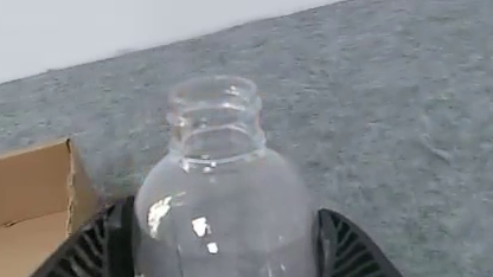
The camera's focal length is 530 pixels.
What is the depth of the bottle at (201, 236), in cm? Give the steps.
Actual size ≈ 4.0 cm
Edges: (136, 239), (313, 231)
Size in pixels = √((313 - 136)² + (239 - 231)²) = 177 px
Depth = focal length × actual size / size in pixels = 530 × 4.0 / 177 = 12.0 cm
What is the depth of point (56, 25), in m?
0.459
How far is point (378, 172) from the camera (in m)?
0.317
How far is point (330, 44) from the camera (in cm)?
43.0
